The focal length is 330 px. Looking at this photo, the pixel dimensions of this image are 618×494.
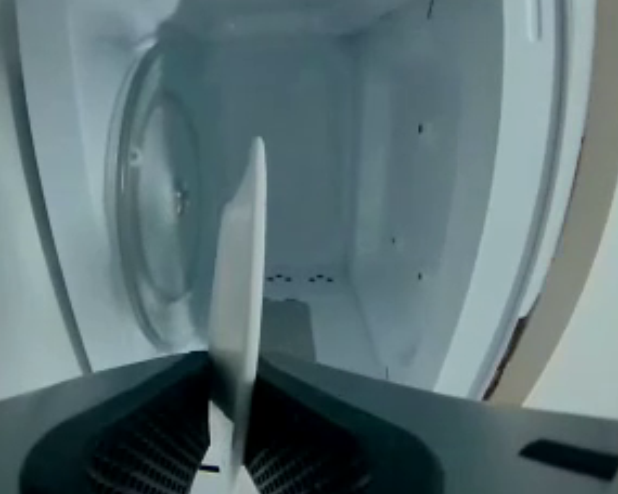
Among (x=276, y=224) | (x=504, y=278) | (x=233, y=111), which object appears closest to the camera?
(x=504, y=278)

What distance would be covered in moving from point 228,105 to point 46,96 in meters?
0.25

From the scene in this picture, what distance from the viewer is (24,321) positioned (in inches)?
4.43

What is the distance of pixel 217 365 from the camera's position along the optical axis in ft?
0.34

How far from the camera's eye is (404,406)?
80mm

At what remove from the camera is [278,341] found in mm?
323

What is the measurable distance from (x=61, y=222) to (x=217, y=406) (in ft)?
0.37

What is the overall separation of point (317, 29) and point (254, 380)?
0.33 meters

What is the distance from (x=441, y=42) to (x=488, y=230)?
0.11 meters

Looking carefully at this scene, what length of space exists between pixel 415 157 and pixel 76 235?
9.75 inches

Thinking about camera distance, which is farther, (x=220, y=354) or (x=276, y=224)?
(x=276, y=224)

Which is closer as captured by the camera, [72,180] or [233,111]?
[72,180]

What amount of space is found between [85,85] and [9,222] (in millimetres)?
71

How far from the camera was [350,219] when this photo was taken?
405 mm

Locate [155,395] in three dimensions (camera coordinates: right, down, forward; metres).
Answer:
(-0.037, 0.040, 0.077)

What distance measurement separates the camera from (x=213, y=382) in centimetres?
10.5

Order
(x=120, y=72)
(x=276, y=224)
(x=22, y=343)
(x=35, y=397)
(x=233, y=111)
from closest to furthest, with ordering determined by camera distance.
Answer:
1. (x=35, y=397)
2. (x=22, y=343)
3. (x=120, y=72)
4. (x=233, y=111)
5. (x=276, y=224)

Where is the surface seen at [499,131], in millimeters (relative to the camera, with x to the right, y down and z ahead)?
(85, -47, 135)

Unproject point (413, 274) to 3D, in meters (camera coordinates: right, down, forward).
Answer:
(0.087, 0.023, 0.283)

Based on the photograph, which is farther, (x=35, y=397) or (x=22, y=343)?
(x=22, y=343)

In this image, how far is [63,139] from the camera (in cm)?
11.3

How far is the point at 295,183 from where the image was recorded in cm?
38.7

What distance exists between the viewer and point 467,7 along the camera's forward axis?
0.432 feet
